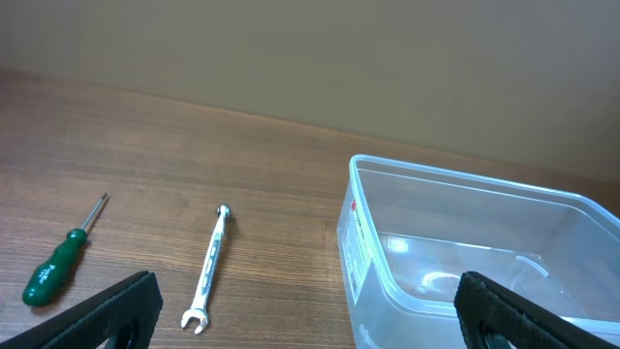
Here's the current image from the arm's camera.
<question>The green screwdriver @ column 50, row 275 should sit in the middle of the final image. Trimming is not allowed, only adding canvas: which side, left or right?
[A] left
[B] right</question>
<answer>A</answer>
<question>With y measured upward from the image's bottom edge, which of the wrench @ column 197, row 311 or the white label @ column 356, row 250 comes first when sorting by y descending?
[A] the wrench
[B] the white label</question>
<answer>B</answer>
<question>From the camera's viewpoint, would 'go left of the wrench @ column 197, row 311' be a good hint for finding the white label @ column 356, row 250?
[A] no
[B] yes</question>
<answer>A</answer>
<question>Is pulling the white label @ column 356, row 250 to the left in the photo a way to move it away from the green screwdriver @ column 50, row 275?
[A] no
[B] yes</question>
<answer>A</answer>
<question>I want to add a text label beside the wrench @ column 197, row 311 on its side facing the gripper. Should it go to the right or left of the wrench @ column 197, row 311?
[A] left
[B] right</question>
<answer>B</answer>
